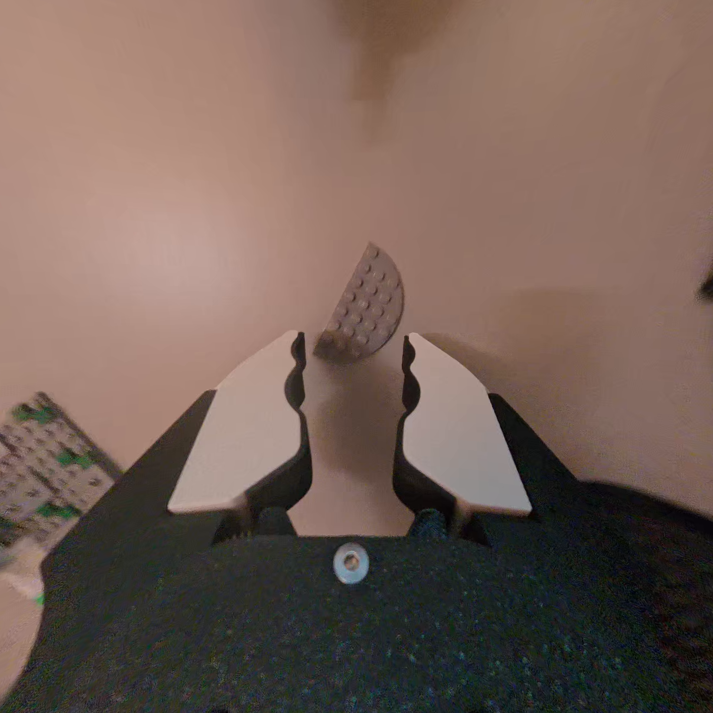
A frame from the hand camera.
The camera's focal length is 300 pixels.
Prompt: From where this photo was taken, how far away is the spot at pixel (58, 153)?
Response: Approx. 14.2 cm

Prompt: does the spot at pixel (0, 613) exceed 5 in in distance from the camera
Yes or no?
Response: Yes

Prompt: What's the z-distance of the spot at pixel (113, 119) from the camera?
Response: Approx. 13.9 cm

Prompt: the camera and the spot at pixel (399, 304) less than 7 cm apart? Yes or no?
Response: No

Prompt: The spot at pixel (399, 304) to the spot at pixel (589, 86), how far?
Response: Approx. 13.0 cm

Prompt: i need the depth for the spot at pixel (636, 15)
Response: Approx. 13.2 cm

